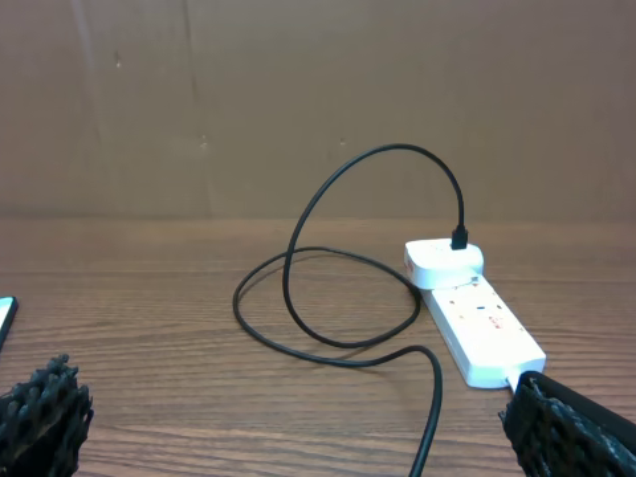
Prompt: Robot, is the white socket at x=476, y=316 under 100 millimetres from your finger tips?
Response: no

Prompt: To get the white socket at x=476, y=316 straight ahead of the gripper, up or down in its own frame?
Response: down

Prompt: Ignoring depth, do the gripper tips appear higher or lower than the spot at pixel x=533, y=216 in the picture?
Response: lower

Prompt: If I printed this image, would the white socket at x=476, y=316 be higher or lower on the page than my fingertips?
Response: higher

